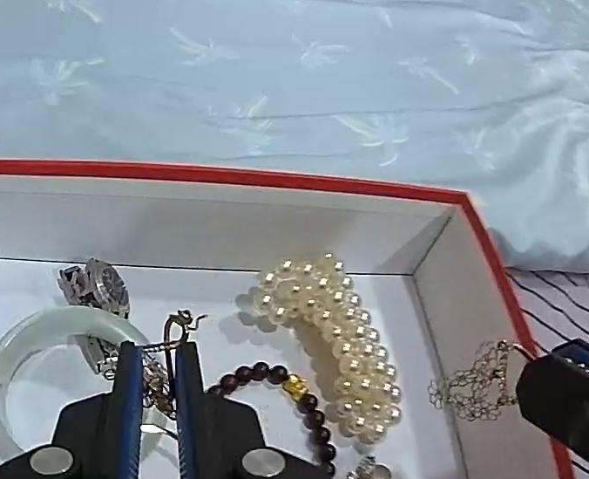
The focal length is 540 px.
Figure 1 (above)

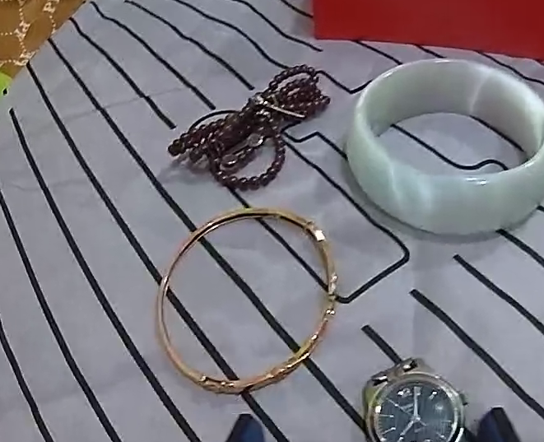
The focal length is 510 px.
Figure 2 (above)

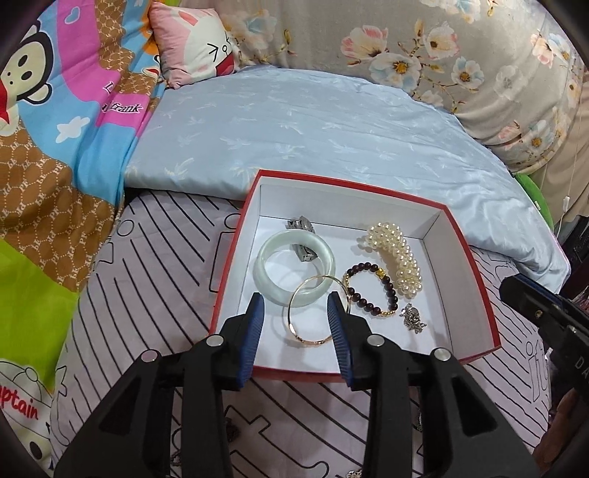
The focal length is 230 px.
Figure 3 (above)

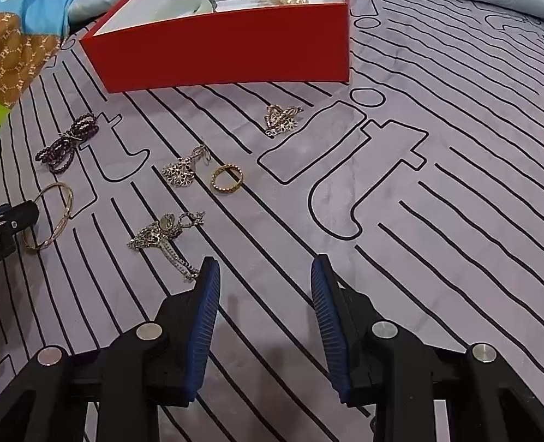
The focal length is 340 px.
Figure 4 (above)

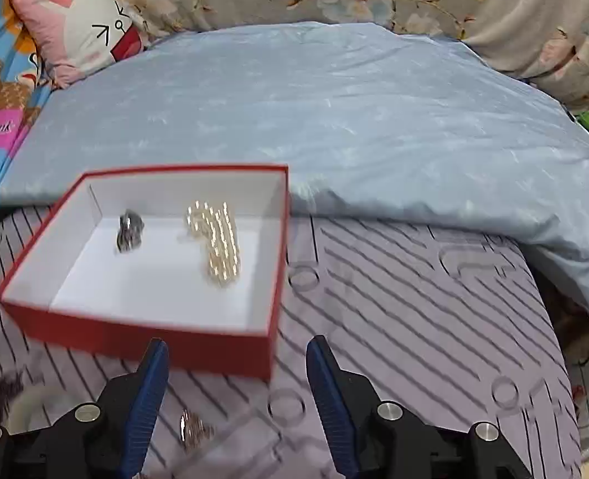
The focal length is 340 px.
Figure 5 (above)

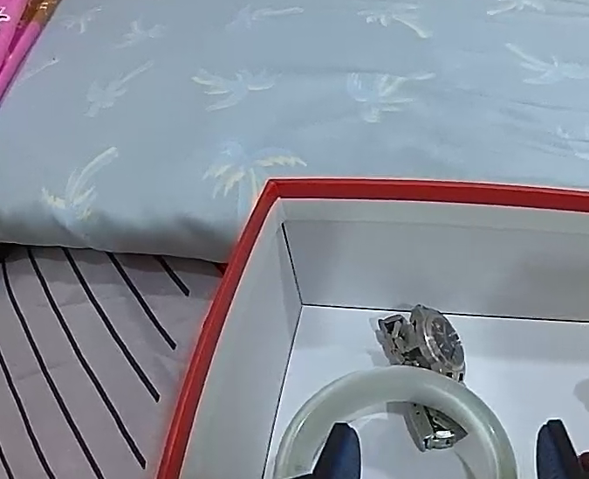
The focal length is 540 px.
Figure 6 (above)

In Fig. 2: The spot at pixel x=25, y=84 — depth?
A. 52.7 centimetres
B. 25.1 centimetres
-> B. 25.1 centimetres
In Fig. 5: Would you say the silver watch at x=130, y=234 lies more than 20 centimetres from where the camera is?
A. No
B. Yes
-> B. Yes
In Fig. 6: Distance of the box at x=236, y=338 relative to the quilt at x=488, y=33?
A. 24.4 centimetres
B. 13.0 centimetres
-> A. 24.4 centimetres
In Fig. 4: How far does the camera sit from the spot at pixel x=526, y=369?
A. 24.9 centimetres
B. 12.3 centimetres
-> B. 12.3 centimetres
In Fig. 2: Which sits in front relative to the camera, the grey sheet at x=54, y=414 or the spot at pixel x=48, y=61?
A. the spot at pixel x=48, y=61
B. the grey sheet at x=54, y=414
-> B. the grey sheet at x=54, y=414
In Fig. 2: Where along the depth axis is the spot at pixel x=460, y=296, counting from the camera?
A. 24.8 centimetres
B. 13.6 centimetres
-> B. 13.6 centimetres
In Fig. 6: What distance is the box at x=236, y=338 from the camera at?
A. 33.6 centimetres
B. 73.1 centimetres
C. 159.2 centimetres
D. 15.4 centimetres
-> D. 15.4 centimetres
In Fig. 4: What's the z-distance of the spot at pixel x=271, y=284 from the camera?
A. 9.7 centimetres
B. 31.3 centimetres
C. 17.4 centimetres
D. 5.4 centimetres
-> C. 17.4 centimetres
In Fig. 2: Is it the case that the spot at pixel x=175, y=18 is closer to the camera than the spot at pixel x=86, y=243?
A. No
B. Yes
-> A. No
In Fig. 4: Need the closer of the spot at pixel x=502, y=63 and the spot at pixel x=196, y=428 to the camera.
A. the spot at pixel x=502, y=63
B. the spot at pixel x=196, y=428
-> B. the spot at pixel x=196, y=428
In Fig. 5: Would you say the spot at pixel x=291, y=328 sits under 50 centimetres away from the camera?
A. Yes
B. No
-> A. Yes
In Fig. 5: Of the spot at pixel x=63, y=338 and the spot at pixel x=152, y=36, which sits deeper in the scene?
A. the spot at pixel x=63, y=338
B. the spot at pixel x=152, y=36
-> B. the spot at pixel x=152, y=36
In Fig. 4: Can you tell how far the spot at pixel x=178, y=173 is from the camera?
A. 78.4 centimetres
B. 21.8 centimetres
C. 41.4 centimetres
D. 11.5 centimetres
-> B. 21.8 centimetres
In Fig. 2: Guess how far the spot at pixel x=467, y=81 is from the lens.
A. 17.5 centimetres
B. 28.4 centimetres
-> A. 17.5 centimetres
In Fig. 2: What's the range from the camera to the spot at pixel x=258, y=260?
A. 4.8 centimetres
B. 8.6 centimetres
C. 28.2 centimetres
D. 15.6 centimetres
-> D. 15.6 centimetres
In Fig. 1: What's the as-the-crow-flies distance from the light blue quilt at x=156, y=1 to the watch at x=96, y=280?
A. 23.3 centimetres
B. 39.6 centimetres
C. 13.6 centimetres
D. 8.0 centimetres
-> A. 23.3 centimetres
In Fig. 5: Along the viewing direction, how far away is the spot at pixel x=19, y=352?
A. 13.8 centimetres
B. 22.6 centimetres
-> B. 22.6 centimetres
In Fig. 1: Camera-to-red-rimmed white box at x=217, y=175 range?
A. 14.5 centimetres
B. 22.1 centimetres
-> B. 22.1 centimetres
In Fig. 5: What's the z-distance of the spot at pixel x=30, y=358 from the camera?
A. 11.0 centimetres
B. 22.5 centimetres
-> B. 22.5 centimetres
